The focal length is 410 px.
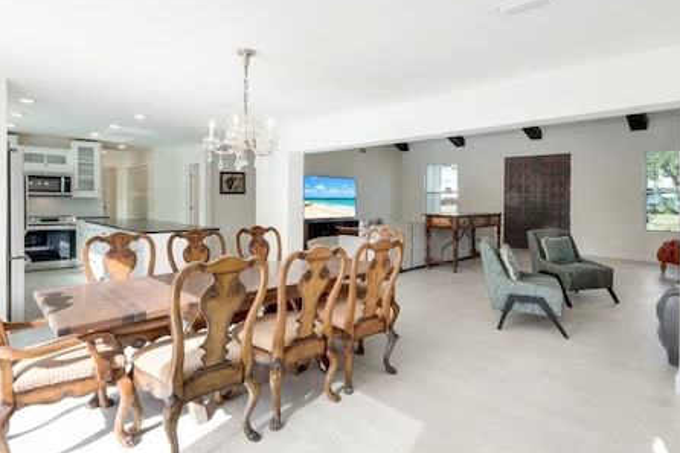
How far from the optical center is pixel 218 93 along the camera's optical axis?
4.17 metres

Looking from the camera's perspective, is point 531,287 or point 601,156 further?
point 601,156

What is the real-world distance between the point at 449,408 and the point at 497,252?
1970 mm

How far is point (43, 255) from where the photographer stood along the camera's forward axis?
23.2 feet

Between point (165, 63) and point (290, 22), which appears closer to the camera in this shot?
point (290, 22)

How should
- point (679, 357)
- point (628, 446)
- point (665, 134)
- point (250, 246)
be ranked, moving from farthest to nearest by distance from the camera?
point (665, 134) → point (250, 246) → point (679, 357) → point (628, 446)

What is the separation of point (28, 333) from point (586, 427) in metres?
4.61

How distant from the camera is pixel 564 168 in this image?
8.28 metres

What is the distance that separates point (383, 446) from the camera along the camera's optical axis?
2.12m

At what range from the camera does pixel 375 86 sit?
12.2 feet

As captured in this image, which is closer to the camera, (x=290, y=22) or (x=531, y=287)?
(x=290, y=22)

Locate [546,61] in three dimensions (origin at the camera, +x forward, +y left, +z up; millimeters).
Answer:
(2843, -1551, 1233)

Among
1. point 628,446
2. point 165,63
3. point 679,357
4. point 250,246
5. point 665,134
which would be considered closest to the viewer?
point 628,446

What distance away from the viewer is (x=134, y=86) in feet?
13.0

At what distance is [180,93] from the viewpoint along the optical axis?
4211 mm

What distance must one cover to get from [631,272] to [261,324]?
6.51 metres

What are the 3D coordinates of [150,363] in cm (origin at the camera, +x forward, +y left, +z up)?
(217, 93, -68)

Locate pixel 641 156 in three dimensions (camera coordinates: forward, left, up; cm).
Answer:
(729, -586, 137)

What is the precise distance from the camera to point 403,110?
14.4 ft

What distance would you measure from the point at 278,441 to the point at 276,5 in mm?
2292

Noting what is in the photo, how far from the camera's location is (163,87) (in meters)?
3.99

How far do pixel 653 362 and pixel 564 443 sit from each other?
1.54m

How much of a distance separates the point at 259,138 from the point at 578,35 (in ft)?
7.80
